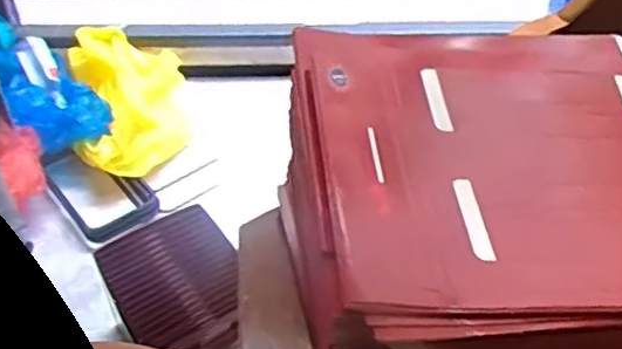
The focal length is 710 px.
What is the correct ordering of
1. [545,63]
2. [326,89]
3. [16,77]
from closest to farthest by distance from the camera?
[326,89]
[545,63]
[16,77]

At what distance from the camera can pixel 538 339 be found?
1.145 ft

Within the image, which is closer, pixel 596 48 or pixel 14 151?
pixel 596 48

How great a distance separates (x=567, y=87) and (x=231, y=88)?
1.282 m

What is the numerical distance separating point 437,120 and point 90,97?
1228mm

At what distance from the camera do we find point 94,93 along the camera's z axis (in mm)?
1531

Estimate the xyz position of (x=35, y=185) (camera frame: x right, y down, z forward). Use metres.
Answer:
(-0.544, 0.022, 1.391)

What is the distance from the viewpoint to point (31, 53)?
1571 millimetres

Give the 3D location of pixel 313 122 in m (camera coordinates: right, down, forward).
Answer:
(0.001, -0.034, 0.461)

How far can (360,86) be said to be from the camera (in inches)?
17.70

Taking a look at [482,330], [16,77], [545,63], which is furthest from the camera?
[16,77]

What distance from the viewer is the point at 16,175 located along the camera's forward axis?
139.7 centimetres

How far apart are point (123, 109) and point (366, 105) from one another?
1.209 meters

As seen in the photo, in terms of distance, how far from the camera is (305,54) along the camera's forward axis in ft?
1.581

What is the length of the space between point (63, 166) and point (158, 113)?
240 mm

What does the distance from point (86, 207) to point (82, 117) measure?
0.192 m

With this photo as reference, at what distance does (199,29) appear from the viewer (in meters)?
1.690

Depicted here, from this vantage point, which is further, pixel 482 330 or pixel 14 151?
pixel 14 151

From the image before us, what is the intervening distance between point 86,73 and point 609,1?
1111 mm

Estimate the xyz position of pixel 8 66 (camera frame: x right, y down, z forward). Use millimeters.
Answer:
(-662, -237, 1544)

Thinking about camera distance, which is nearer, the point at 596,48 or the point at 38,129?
the point at 596,48

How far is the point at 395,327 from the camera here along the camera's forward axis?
33.4cm

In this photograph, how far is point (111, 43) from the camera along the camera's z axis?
1.595 metres
